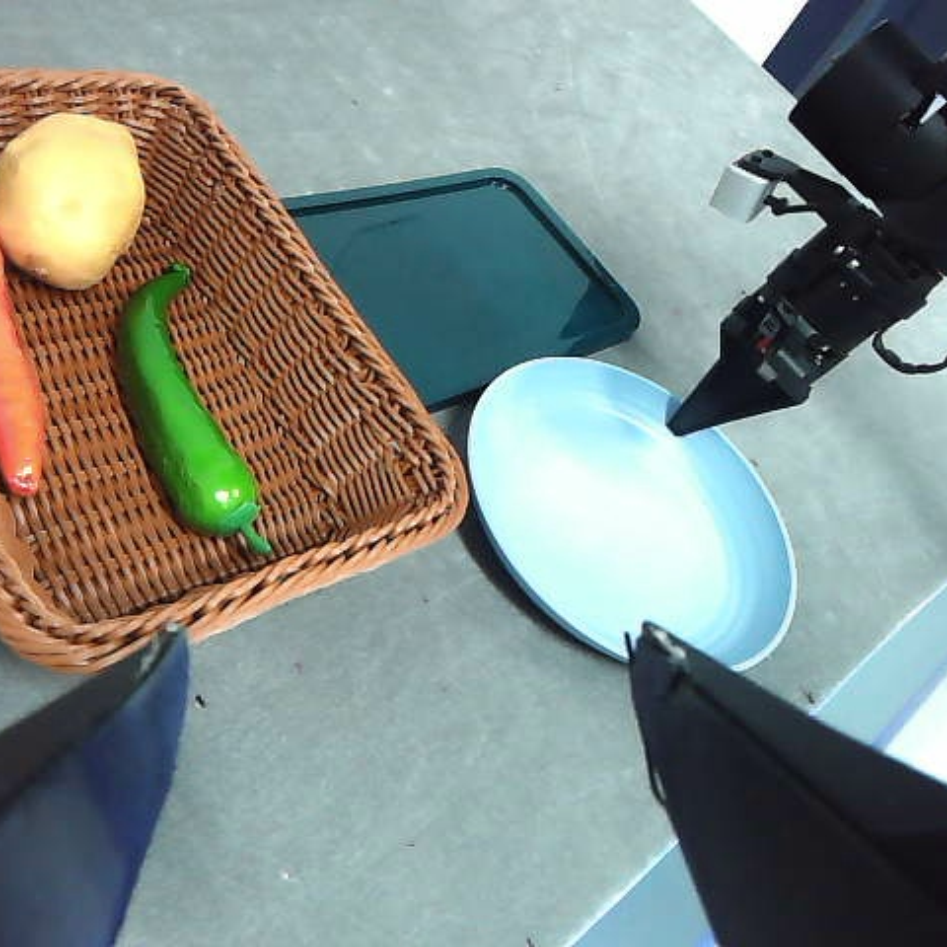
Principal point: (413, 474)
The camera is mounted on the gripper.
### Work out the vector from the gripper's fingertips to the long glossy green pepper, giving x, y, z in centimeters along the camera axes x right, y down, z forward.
(-8.1, -2.5, 22.2)

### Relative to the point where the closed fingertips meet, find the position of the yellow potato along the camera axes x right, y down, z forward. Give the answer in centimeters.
(-14.7, -15.0, 25.0)

